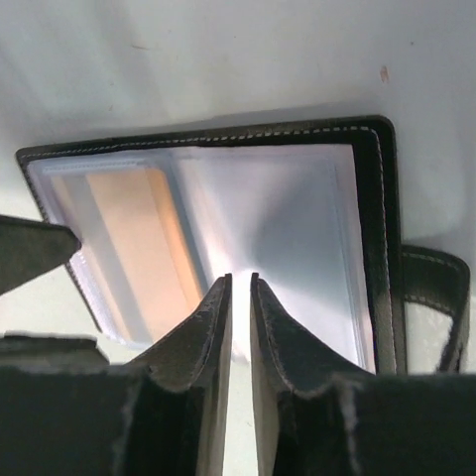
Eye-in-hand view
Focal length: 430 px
For the fingers to line up with the closing strap located at (x=437, y=277), the hand should shift 59 mm to the right.
